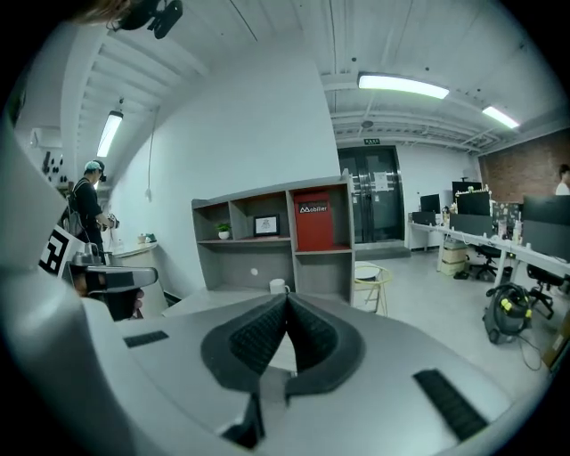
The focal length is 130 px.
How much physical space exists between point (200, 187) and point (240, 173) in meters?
0.381

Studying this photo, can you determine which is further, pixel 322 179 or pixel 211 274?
pixel 211 274

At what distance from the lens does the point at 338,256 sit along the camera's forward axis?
66.4 cm

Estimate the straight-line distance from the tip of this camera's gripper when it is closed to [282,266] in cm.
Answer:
67.9

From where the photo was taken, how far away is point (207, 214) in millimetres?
842

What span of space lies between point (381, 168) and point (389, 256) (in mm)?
2179

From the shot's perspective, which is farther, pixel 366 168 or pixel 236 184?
pixel 366 168

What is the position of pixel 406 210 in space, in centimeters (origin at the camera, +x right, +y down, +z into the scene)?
(303.3, -44.2, 276.6)

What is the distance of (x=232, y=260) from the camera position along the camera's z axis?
86.1 cm

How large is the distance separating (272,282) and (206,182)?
84.0 cm

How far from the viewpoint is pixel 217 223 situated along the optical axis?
2.740ft

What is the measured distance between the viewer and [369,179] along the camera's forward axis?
2.950 metres

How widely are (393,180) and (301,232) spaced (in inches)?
141.12

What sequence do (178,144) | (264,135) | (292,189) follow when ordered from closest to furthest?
1. (292,189)
2. (264,135)
3. (178,144)

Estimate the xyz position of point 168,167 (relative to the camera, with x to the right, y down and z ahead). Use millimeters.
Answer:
(-1186, -600, 1018)

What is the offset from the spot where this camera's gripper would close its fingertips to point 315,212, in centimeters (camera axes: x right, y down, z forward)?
(14.1, -12.7, 52.7)

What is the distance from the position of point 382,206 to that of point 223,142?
3.548 m

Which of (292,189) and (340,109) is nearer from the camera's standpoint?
(292,189)

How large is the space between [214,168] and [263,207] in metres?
0.498

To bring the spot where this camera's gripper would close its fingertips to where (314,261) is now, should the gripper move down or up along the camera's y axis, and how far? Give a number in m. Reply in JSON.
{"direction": "down", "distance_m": 0.129}

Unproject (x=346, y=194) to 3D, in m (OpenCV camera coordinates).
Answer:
(0.252, -0.144, 0.547)

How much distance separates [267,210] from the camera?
74.3cm

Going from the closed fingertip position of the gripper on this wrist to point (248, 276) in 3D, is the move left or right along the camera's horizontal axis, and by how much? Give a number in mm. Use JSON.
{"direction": "left", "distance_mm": 255}

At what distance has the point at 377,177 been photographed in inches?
113.89

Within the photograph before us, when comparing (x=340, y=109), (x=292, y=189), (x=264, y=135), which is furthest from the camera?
(x=340, y=109)

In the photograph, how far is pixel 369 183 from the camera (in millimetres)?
2965

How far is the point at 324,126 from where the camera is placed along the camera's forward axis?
2.035 feet
